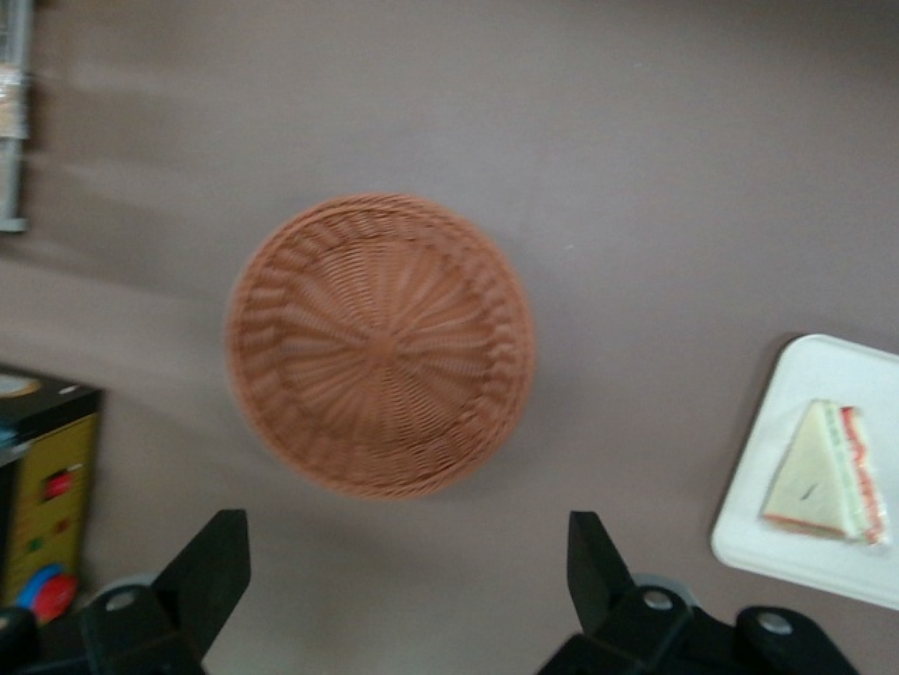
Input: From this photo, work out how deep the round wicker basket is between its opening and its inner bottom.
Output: 45 millimetres
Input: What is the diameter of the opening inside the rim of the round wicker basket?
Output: 276 millimetres
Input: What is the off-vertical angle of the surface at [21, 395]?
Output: 0 deg
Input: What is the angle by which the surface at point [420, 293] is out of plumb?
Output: 89 deg
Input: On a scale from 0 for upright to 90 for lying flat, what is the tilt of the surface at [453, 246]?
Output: 32 deg
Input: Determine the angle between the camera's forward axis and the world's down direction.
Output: 9 deg
